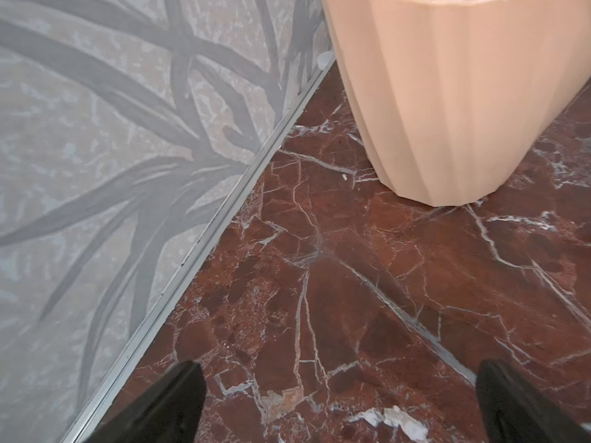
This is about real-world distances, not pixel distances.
* **Euclidean point column 79, row 112–point column 293, row 145:** 19.8 cm
* **point column 213, row 130 ↔ point column 403, row 340 distance:** 30.2 cm
* **depth to point column 213, row 130:** 36.6 cm
* **point column 199, row 413 or point column 552, row 212 in front:** point column 199, row 413
* **sensor-to-point column 293, row 145 distance:** 35.9 cm
